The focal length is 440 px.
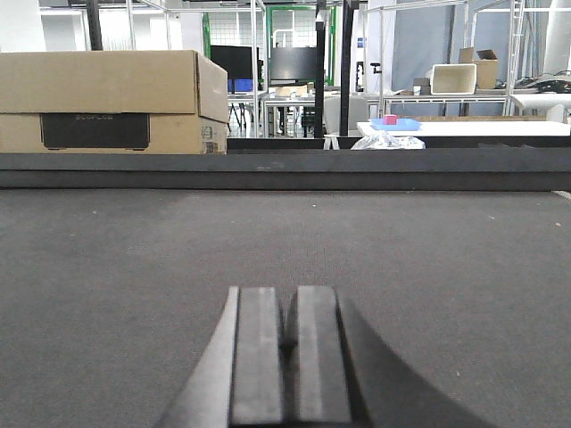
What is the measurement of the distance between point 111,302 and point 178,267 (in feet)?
0.335

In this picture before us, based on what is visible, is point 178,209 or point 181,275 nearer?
point 181,275

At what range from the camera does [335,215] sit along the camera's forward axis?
776mm

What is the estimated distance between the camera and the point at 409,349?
40.1cm

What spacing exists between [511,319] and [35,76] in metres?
0.980

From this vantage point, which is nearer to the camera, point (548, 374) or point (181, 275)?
point (548, 374)

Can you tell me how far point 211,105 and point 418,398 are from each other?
1.013 meters

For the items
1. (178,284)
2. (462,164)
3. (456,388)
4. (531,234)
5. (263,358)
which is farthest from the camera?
(462,164)

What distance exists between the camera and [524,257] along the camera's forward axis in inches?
23.78

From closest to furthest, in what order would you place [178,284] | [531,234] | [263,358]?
1. [263,358]
2. [178,284]
3. [531,234]

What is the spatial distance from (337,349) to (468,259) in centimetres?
56.2

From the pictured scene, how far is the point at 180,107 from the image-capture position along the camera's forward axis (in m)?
0.944

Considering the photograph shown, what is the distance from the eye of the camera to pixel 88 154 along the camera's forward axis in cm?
96.9

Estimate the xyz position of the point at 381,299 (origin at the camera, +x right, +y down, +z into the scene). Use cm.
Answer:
(10.9, 11.2, 49.7)

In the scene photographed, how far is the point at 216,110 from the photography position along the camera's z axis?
1.093 metres

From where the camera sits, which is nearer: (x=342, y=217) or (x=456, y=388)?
(x=456, y=388)

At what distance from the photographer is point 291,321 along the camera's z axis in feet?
0.335

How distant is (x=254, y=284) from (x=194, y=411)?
45.2cm

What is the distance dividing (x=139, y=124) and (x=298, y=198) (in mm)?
387

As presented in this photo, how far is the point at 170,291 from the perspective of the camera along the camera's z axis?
515 millimetres

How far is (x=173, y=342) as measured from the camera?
0.420 metres

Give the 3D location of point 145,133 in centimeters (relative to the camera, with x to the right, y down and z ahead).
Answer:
(-30.0, -14.3, 97.4)

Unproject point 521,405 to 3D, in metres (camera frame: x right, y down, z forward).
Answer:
(0.181, 0.157, 0.341)
